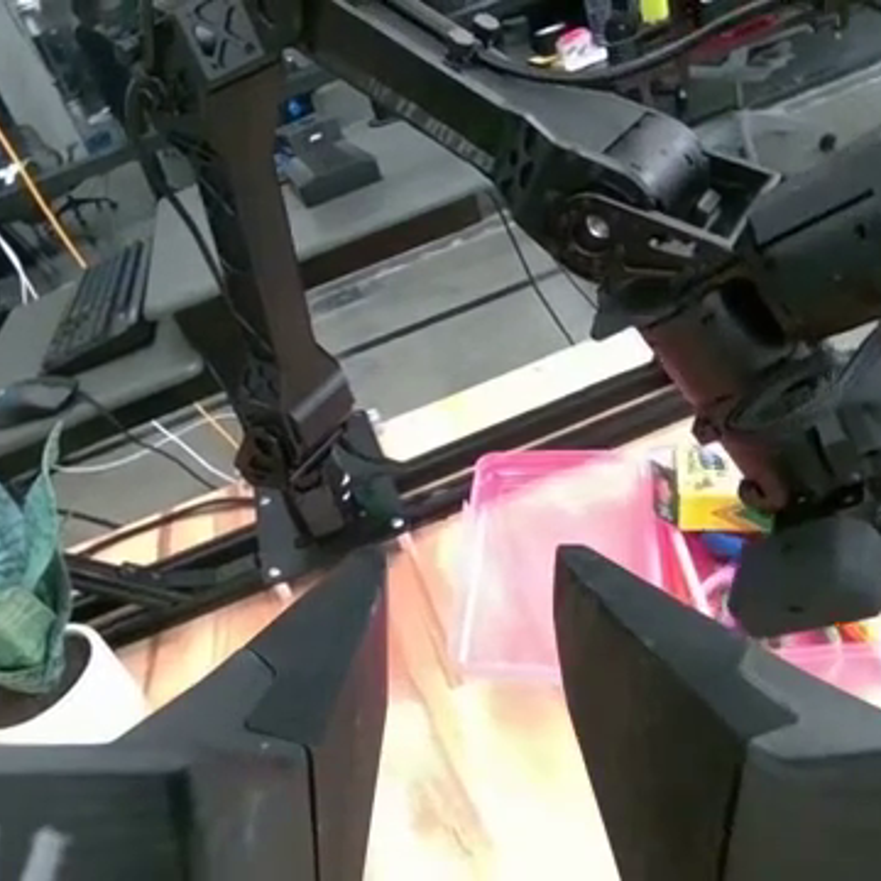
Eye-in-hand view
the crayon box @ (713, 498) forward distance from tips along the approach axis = 0.37 metres
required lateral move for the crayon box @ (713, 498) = right
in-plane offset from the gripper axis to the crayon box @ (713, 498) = right 0.19 metres and down 0.16 metres
